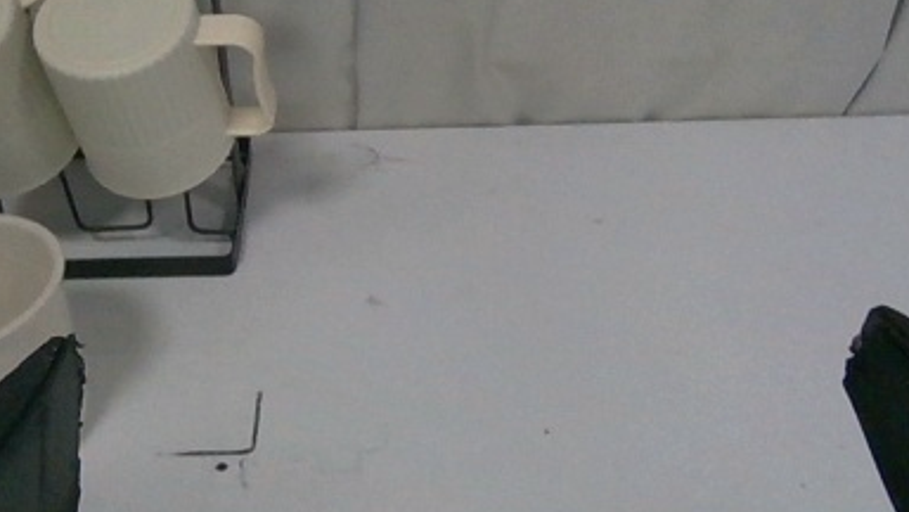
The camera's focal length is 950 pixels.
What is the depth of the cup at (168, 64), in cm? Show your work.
Real size ≈ 9.6 cm
Edge pixels: (65, 111), (257, 24)
Size in the image = √((257 − 65)² + (111 − 24)²) = 211 px
Distance = focal length × real size / size in the image = 950 × 9.6 / 211 = 43.2 cm
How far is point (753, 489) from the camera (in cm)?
38.8
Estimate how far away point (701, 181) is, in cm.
57.9
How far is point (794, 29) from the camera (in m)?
0.586
